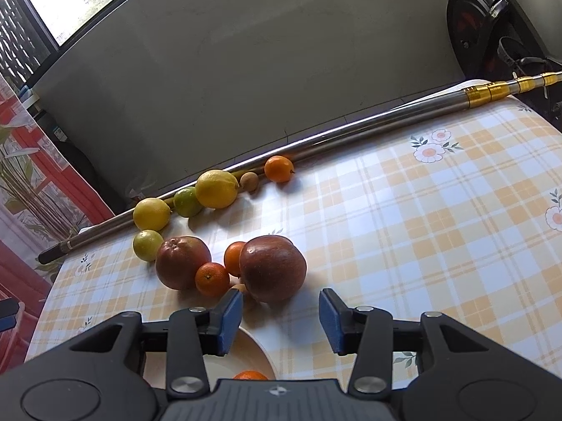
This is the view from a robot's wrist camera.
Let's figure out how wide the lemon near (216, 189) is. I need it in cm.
Maybe 6 cm.
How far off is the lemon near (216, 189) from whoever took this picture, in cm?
Somewhere near 42 cm.
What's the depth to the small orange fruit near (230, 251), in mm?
334 mm.
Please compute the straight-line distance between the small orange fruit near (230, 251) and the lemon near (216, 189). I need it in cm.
roughly 12 cm
